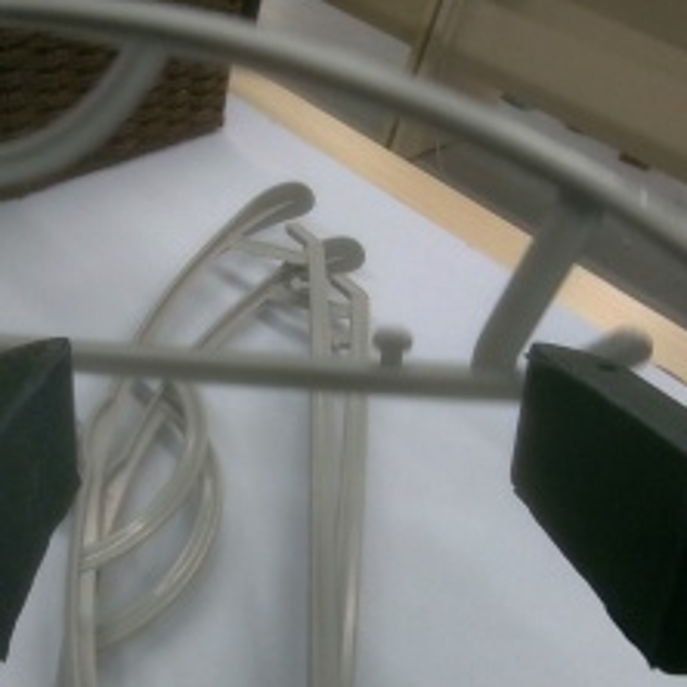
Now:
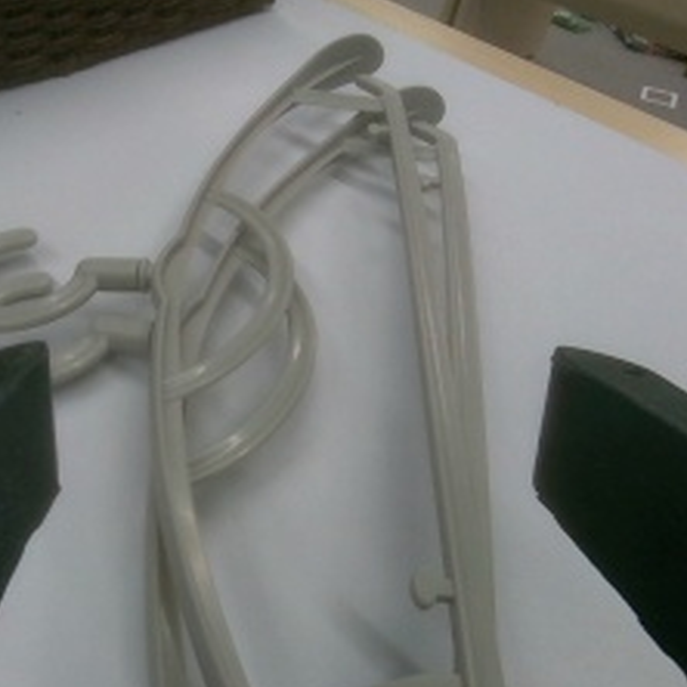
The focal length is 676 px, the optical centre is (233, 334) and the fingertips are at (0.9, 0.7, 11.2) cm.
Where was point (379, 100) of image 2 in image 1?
[304, 251]
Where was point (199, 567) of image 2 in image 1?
out of view
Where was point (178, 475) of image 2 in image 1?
[86, 641]
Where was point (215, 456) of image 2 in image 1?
[124, 620]
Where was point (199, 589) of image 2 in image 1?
out of view
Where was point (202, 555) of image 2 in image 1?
out of view
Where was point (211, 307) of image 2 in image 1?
[133, 466]
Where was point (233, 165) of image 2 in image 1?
[171, 306]
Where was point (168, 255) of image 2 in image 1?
[98, 413]
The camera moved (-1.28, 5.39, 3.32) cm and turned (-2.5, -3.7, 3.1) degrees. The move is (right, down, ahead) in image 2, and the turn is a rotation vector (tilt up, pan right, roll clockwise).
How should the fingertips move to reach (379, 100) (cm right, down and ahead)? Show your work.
Match in image 1: (304, 251)
Lens distortion: small
With the camera's turn undone = (304, 251) rotated by (2.5, 3.7, -3.1) degrees = (344, 215)
Parallax in y = 215 − 100 = 115 px
Pixels from centre = 215 − 334 = -119 px
Depth = (focal length × move down − pixels from centre × move ahead) ÷ parallax = (676 × 5.39 − (-119) × 3.32) ÷ 115 = (3643.64 − (-395.08)) ÷ 115 = 4038.72 ÷ 115 = 35.1 cm
Right of the camera = (x − centre x) × depth ÷ focal length = (379 − 233) × 35.1 ÷ 676 = 7.6 cm
Down from the camera = (y − centre y) × depth ÷ focal length = (100 − 334) × 35.1 ÷ 676 = -12.1 cm
From the fingertips = (right, down, depth) − fingertips = (7.6, -12.1, 35.1) − (0.9, 0.7, 11.2) = (6.7, -12.8, 23.9) cm
Between the fingers? no
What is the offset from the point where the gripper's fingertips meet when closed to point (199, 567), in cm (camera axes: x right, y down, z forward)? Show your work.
Match in image 1: out of view, so can't triangulate
Depth by eye ≈ 17.3 cm
Right of the camera = (x − centre x) × depth ÷ focal length = (199 − 233) × 17.3 ÷ 676 = -0.9 cm
Down from the camera = (y − centre y) × depth ÷ focal length = (567 − 334) × 17.3 ÷ 676 = 6.0 cm
From the fingertips = (right, down, depth) − fingertips = (-0.9, 6.0, 17.3) − (0.9, 0.7, 11.2) = (-1.8, 5.3, 6.1) cm
Between the fingers? no
